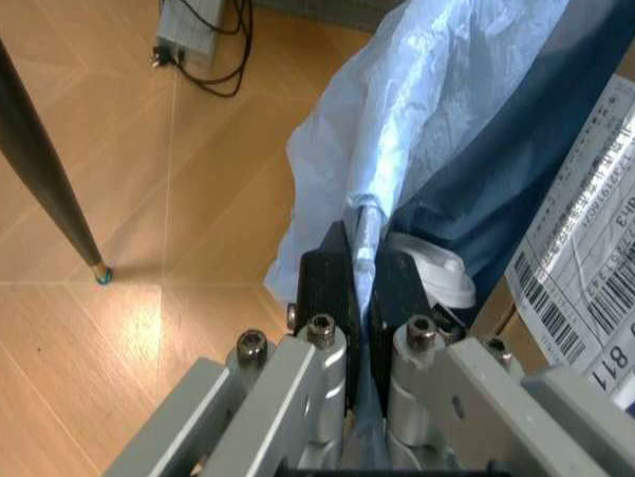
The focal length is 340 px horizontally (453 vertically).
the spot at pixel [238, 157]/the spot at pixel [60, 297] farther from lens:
the spot at pixel [238, 157]
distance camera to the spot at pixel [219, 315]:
80.1 cm
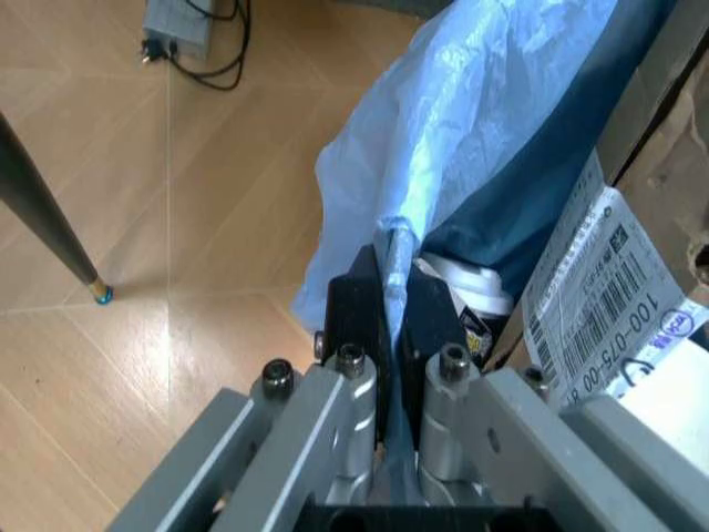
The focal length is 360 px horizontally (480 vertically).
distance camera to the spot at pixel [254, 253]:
81.7 cm
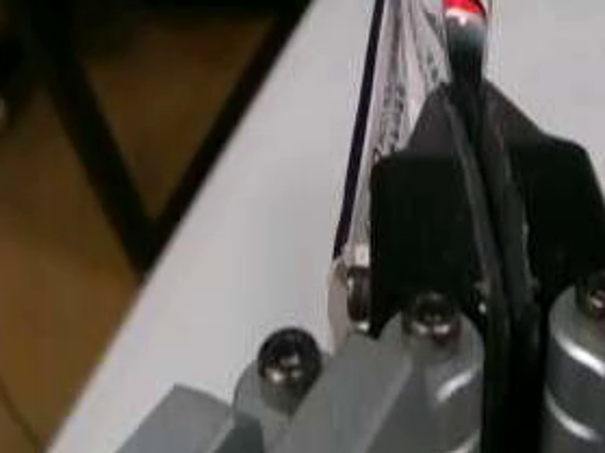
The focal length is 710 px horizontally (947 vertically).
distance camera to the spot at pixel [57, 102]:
123.3 cm
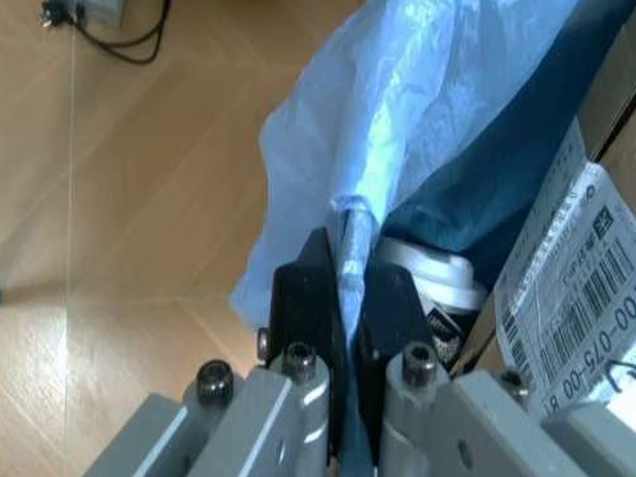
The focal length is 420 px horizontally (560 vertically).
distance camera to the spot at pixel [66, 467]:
66.9 cm
